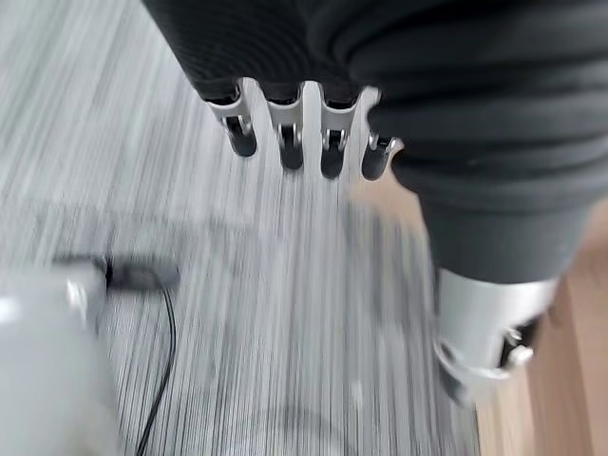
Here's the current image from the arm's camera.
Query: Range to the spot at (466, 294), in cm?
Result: 7.0 centimeters
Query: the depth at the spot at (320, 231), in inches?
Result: 26.7 inches
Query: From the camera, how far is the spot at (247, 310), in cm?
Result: 57.9 centimeters
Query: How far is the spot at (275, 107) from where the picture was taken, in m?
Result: 0.142 meters
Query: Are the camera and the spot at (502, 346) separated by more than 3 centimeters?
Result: Yes
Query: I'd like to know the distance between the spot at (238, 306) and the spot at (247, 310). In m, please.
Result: 0.018 meters
